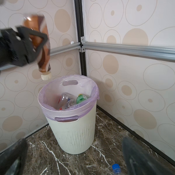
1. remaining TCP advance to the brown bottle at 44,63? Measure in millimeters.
Around 214 millimeters to go.
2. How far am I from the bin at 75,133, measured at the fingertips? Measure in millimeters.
330 millimeters, roughly.
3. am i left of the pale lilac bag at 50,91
no
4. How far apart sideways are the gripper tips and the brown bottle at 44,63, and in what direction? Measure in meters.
Best guess: 0.082 meters left.
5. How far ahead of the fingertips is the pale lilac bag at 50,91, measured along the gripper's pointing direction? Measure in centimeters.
About 38.4 centimeters.
